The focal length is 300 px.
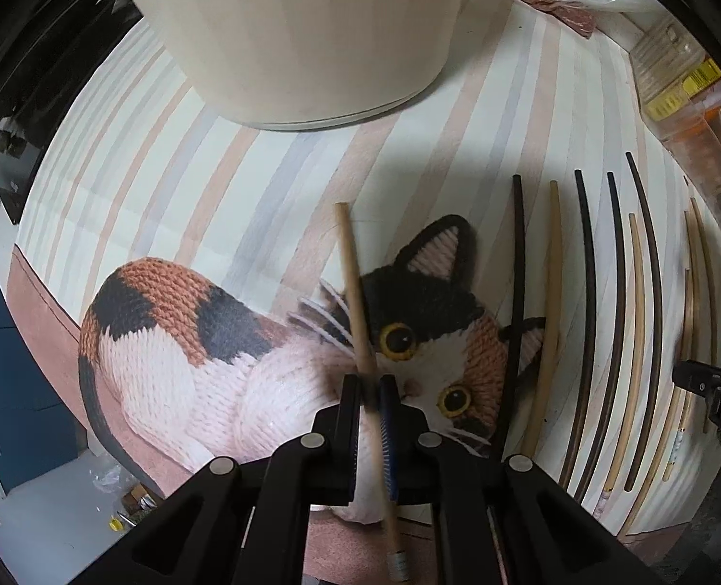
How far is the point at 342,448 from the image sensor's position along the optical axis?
76mm

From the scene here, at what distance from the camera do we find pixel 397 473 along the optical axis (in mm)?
68

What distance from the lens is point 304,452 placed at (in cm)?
7.1

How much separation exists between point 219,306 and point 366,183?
0.091 metres

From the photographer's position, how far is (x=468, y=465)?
63 millimetres

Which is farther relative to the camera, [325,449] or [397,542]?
[397,542]

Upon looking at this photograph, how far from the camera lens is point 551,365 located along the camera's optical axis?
0.123 metres

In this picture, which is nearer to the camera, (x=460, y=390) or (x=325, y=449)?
(x=325, y=449)

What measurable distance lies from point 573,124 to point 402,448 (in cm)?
20.5

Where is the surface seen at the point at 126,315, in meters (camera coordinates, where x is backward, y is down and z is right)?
(-0.134, 0.012, -0.140)

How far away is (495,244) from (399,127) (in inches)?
2.96

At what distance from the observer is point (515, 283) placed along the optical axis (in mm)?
126

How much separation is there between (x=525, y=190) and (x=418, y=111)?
2.71 inches

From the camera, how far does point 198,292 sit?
5.21 inches

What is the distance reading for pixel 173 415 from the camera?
130 millimetres

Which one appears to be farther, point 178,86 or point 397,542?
point 178,86

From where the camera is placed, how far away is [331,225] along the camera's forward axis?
0.131 meters

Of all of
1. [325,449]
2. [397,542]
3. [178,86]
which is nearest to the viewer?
[325,449]

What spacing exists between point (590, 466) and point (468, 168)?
194 millimetres

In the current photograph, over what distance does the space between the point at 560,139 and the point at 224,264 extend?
20.1 cm

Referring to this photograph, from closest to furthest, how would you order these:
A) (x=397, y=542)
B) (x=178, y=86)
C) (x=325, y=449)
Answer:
(x=325, y=449), (x=397, y=542), (x=178, y=86)

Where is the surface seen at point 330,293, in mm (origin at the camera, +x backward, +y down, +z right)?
(-129, 0, -13)

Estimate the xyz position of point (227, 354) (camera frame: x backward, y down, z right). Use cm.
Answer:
(-13.0, 2.9, -6.5)
